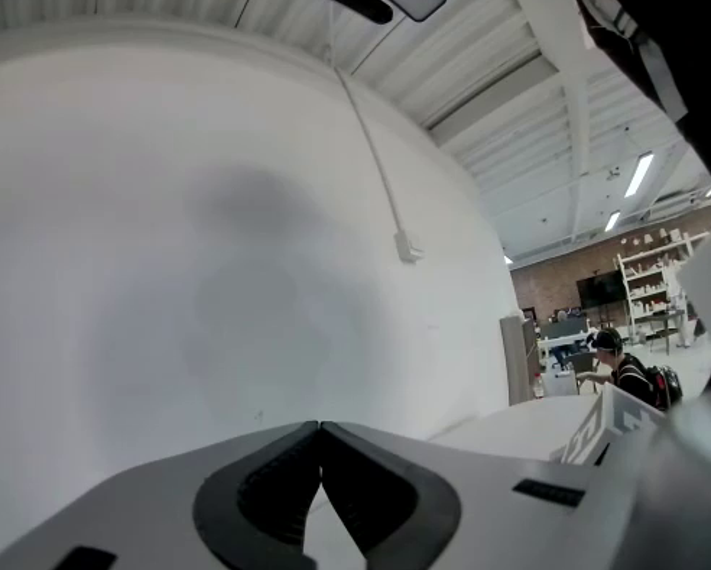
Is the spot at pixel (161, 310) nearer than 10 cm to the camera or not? No
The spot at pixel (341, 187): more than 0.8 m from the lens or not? No
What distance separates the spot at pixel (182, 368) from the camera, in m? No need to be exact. 0.24 m
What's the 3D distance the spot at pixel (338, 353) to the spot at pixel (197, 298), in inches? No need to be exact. 11 in
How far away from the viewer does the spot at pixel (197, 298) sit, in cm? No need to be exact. 29 cm
